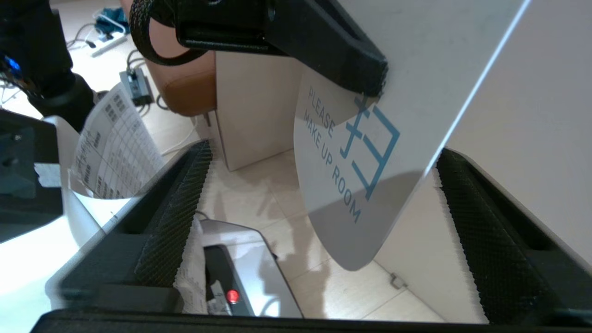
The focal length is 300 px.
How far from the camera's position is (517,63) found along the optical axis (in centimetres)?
36.3

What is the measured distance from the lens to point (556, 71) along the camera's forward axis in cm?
33.8

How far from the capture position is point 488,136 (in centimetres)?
44.3

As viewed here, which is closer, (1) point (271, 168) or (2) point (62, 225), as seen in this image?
(2) point (62, 225)

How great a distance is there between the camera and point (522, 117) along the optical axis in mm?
392

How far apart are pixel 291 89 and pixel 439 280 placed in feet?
2.41

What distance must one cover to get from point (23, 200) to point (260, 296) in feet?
1.84

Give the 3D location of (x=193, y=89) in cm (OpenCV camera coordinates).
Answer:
(-29.1, -21.7, 84.1)

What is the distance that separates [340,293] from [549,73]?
0.74 m

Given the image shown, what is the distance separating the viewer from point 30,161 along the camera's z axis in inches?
7.46

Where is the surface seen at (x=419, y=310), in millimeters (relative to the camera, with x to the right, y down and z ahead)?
(363, 422, 867)

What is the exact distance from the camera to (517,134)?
410 millimetres

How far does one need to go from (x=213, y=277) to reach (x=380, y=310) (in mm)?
504

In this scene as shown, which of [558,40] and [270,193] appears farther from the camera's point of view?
[270,193]

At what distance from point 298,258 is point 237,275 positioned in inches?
11.72

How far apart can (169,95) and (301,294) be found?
681 mm

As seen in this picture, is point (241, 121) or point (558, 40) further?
point (241, 121)

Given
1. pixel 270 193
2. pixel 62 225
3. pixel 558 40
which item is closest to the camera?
pixel 62 225

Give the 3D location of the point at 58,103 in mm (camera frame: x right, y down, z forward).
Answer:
(-351, -92, 435)

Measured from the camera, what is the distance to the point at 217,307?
0.64 meters

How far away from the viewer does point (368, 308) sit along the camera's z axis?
865 millimetres

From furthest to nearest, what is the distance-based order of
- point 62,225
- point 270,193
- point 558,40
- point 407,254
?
point 270,193 > point 407,254 > point 558,40 > point 62,225

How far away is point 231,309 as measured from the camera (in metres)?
0.64
